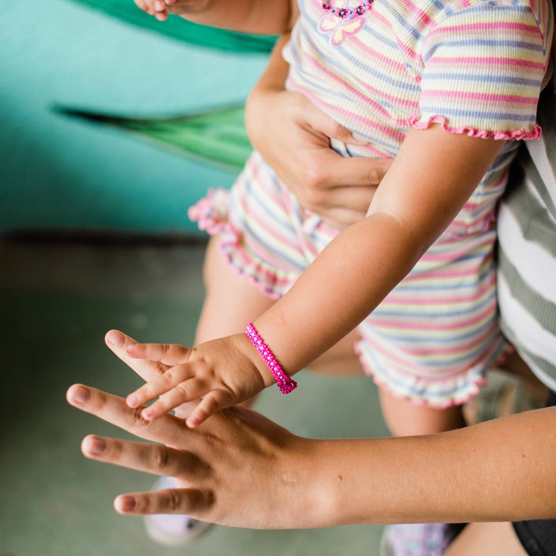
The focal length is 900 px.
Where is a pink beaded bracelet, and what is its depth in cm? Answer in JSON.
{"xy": [271, 361], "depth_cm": 51.7}
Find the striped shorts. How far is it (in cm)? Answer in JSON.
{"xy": [407, 322], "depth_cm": 67.7}
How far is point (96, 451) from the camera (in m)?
0.473
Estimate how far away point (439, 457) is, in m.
0.517
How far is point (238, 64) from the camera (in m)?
0.862
